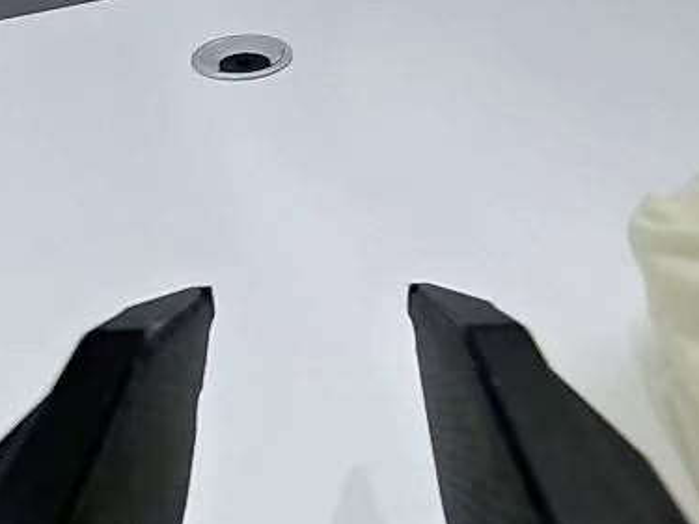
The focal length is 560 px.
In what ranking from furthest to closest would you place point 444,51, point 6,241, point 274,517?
point 444,51
point 6,241
point 274,517

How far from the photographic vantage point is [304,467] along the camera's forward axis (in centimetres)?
15.8

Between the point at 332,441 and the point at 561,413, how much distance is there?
0.11m

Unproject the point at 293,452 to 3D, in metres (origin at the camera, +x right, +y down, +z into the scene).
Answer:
(-0.016, 0.055, 0.161)

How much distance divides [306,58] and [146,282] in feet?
0.72

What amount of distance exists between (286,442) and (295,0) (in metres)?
0.39

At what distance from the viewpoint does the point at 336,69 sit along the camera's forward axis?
1.199ft

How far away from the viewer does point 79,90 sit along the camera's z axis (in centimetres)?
34.6

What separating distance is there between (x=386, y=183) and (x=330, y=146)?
4.4 cm

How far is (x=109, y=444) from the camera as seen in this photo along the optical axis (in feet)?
0.20

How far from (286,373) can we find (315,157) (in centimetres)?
13.8

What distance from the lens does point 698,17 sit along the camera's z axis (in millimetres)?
414

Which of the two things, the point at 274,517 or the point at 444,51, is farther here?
the point at 444,51

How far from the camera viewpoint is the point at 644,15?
42.0 cm

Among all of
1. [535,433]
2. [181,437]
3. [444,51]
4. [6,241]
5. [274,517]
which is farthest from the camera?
[444,51]

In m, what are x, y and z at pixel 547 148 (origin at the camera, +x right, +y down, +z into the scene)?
(0.100, -0.057, 0.290)

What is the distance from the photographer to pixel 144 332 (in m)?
0.07

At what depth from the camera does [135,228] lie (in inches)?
9.65

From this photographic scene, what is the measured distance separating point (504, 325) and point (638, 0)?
1.529ft

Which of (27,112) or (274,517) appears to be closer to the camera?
(274,517)

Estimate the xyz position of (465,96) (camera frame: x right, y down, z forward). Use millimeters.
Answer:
(68, -97, 336)

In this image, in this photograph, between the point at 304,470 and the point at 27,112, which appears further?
the point at 27,112

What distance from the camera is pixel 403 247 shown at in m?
0.23
